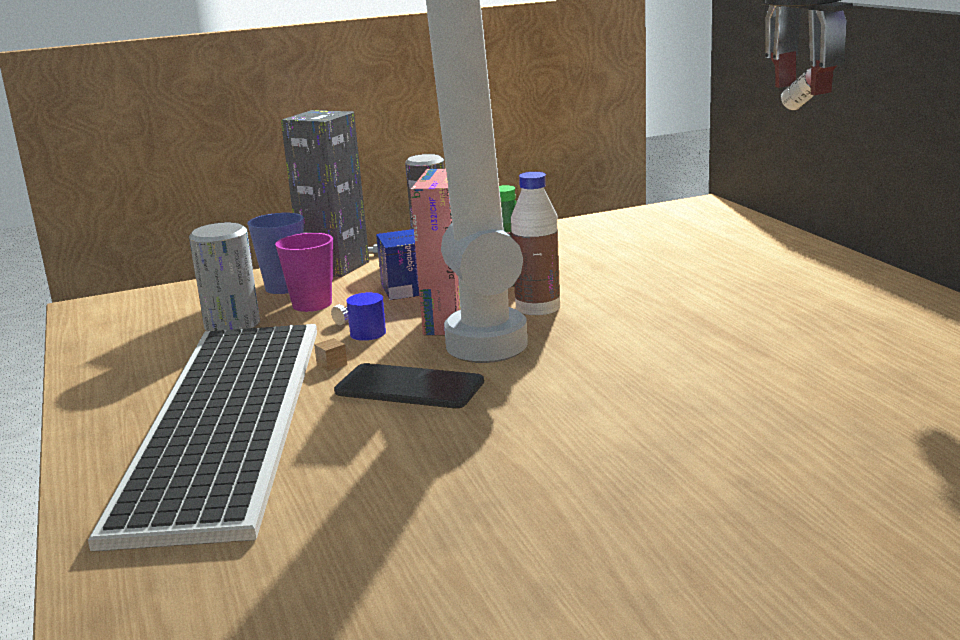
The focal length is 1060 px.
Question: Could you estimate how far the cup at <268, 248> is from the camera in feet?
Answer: 4.4ft.

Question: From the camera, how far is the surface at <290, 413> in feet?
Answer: 3.3ft.

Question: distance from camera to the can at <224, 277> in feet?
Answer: 4.0ft.

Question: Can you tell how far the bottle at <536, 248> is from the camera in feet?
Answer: 4.0ft.

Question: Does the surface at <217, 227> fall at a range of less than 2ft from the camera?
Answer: No.

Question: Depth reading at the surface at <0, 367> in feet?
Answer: 11.8ft.

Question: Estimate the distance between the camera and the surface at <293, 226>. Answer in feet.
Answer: 4.4ft.

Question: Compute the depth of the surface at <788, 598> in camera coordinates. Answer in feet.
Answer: 2.4ft.

